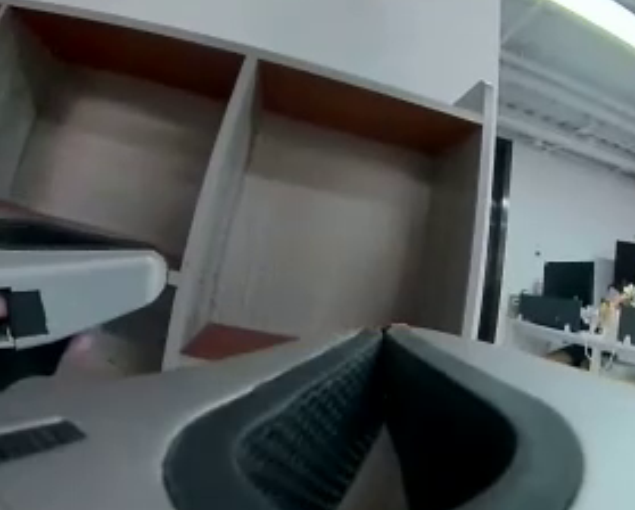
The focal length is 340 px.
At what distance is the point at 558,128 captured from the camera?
10.118 feet

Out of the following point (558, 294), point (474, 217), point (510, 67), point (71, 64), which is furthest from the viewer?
point (558, 294)

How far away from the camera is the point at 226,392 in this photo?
0.250 feet

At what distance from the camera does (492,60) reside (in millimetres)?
455

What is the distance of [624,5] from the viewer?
967 millimetres

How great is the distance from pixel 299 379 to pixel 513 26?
108.08 inches

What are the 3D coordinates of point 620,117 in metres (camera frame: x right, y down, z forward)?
(2.971, -1.208, 2.380)

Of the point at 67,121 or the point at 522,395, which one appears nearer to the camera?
the point at 522,395

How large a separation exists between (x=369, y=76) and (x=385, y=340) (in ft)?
1.40

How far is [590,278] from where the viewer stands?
7.899 ft

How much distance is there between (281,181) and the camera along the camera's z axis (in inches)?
16.53

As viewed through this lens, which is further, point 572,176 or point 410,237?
point 572,176

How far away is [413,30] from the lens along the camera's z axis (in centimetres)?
44.0

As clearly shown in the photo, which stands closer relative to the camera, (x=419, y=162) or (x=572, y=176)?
(x=419, y=162)

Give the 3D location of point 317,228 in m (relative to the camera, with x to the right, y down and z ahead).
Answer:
(0.000, -0.031, 0.426)

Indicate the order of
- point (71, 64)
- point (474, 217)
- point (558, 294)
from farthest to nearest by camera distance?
1. point (558, 294)
2. point (71, 64)
3. point (474, 217)

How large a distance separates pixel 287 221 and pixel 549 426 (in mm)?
384

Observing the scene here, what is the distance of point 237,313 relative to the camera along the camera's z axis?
419 mm

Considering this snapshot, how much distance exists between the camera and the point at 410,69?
0.44 meters

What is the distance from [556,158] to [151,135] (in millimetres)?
4467

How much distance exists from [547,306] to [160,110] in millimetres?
3434

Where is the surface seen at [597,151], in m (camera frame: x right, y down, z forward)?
(3.315, -1.074, 3.117)

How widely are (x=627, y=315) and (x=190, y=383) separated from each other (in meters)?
2.85
